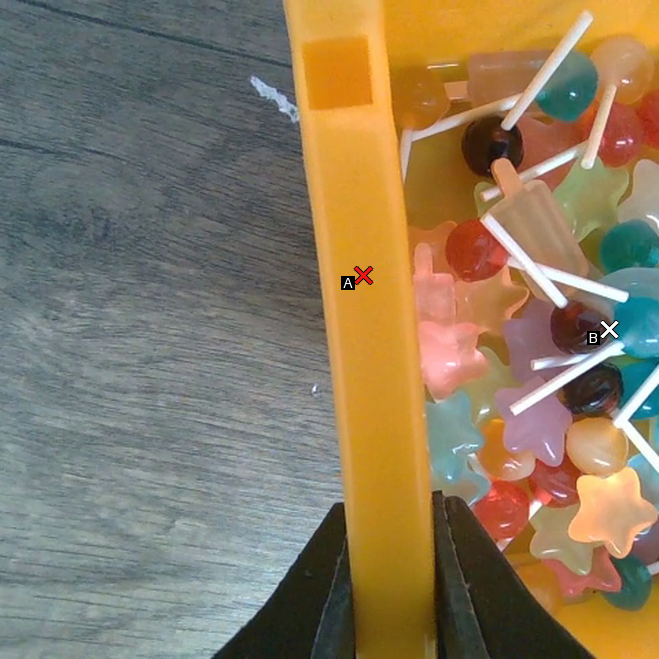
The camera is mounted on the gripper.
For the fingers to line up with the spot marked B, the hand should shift 4.8cm to the right.
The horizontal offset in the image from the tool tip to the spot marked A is 0.4cm to the left.
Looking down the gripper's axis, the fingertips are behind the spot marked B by 4.0cm.
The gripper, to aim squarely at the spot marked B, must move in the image up.
